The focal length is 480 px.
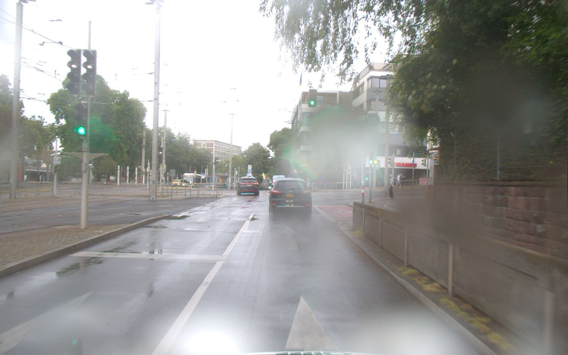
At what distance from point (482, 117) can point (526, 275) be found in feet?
25.9

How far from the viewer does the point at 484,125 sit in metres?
10.9

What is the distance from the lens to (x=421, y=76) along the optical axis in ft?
38.5

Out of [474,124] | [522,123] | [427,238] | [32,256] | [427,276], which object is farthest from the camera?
[474,124]

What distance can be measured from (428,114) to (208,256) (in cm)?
825

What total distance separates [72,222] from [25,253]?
6.96m

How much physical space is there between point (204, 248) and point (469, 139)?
22.7ft

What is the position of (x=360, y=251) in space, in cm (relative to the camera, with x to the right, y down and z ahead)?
(145, 150, 972)

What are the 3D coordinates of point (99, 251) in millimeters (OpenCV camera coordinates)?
(-3598, 1385, 9096)

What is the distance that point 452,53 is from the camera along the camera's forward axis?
1082cm

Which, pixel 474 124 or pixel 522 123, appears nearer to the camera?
pixel 522 123

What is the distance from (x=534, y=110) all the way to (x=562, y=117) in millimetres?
932

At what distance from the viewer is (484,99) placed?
1096cm

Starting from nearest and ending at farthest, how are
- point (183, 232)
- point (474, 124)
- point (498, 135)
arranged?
point (498, 135) → point (474, 124) → point (183, 232)

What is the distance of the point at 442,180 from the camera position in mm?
13698

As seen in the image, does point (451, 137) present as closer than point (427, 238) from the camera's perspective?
No

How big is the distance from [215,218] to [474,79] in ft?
30.7

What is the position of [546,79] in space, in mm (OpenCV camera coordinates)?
(4696, -1653, 8684)

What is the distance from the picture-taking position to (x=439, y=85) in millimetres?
10779

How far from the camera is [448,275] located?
626 centimetres

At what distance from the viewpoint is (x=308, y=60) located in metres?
11.2

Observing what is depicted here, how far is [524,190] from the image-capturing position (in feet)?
29.5

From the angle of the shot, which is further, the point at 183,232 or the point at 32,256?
the point at 183,232
